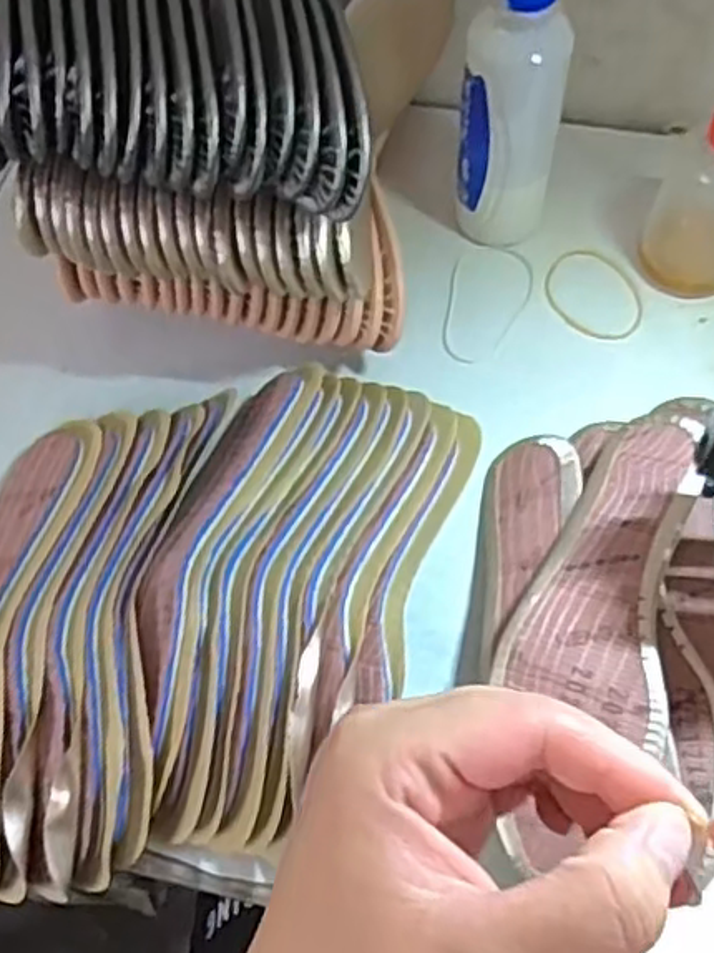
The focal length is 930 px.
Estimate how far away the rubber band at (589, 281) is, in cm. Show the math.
Endpoints: (543, 294), (642, 295)
True span ≈ 6.3 cm
Span in pixels = sqrt((642 - 543)^2 + (295 - 294)^2) = 99 px
Depth = focal length * true span / span in pixels = 930 * 6.3 / 99 = 59.2 cm
